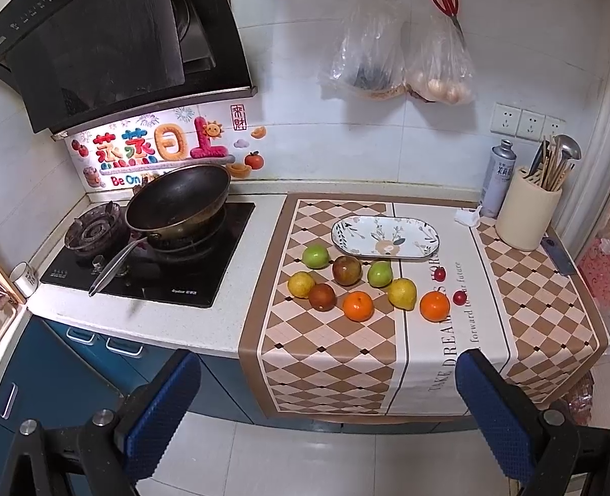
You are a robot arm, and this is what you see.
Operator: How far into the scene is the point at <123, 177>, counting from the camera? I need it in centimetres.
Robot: 105.1
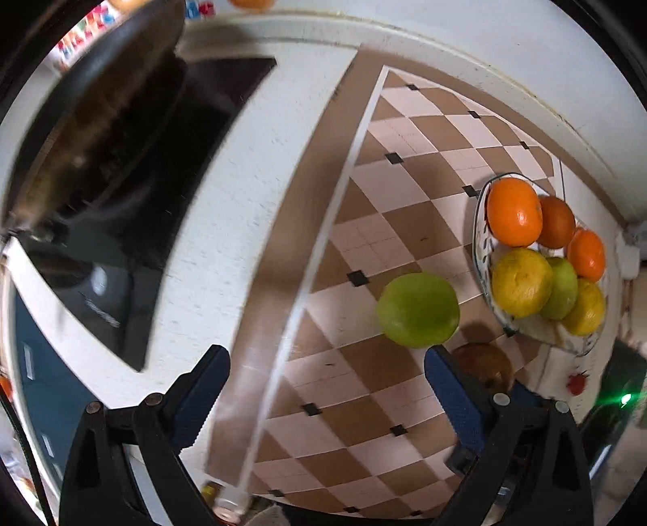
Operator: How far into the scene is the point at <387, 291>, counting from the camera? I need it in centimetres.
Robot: 16.9
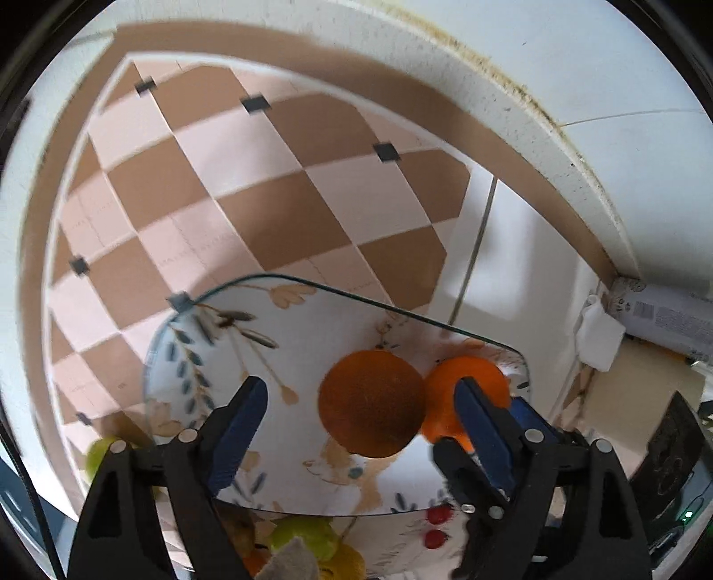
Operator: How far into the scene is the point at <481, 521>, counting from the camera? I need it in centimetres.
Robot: 8.0
